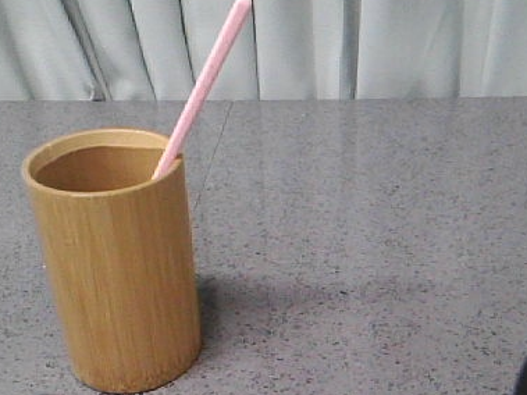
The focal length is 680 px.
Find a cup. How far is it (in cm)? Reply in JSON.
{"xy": [114, 226], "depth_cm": 33.5}
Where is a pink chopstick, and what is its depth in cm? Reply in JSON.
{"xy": [241, 7], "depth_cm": 31.4}
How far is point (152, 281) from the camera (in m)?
0.360
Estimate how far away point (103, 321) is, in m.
0.366
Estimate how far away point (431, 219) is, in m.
0.547
